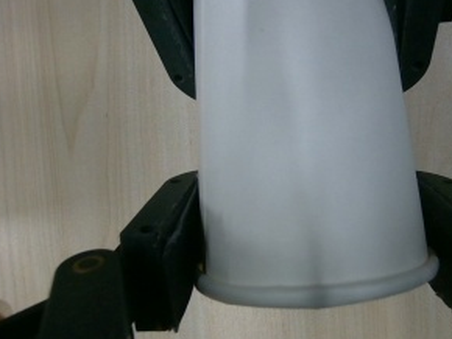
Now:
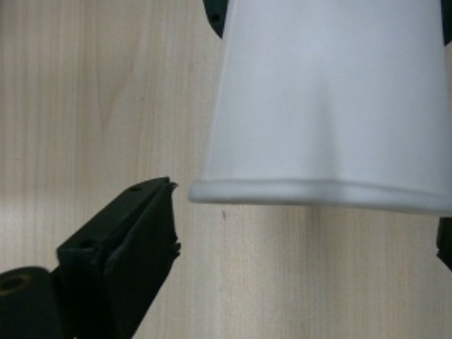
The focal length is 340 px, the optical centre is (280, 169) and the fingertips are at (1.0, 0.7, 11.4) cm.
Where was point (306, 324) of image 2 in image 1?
[286, 324]
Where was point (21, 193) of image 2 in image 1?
out of view
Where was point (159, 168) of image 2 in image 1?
[131, 184]
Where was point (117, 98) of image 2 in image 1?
[81, 116]
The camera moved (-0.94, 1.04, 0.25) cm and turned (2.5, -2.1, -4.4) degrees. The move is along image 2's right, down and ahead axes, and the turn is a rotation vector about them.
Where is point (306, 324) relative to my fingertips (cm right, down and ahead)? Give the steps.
Same point in image 1: (286, 324)
Lens distortion: small
Corrected for the turn = (286, 324) rotated by (-2.5, 2.1, 4.4) degrees = (286, 343)
Parallax in x = 286 - 306 = -20 px
Pixels from centre = 286 - 280 = 6 px
Depth = (focal length * move right - pixels from centre * move ahead) / parallax = (340 * (-0.94) - 6 * 0.25) / (-20) = (-319.6 - 1.5) / (-20) = -321.1 / (-20) = 16.1 cm
Right of the camera = (x - centre x) * depth / focal length = (306 - 280) * 16.1 / 340 = 1.2 cm
Down from the camera = (y - centre y) * depth / focal length = (324 - 169) * 16.1 / 340 = 7.3 cm
From the fingertips = (right, down, depth) - fingertips = (1.2, 7.3, 16.1) - (1.0, 0.7, 11.4) = (0.2, 6.6, 4.7) cm
If I closed now, would that point be between the fingertips? no
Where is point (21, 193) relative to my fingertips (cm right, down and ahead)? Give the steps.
Same point in image 1: out of view, so can't triangulate
Estimated depth: about 19.3 cm
Right of the camera: about -14.9 cm
Down from the camera: about 1.4 cm
From the fingertips = (right, down, depth) - fingertips = (-14.9, 1.4, 19.3) - (1.0, 0.7, 11.4) = (-15.9, 0.7, 7.9) cm
If I closed now, would that point be between the fingertips? no
